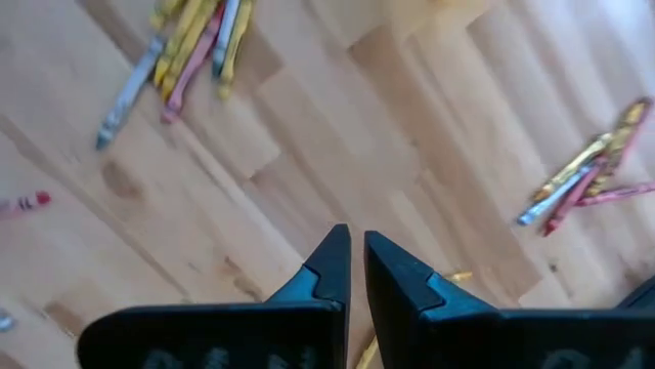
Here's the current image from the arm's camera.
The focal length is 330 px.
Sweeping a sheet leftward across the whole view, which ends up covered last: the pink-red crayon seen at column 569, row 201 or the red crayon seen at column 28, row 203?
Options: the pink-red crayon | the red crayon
the red crayon
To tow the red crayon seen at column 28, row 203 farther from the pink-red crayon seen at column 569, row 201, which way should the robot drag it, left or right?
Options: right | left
left
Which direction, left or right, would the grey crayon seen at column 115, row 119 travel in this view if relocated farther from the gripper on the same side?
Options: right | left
left
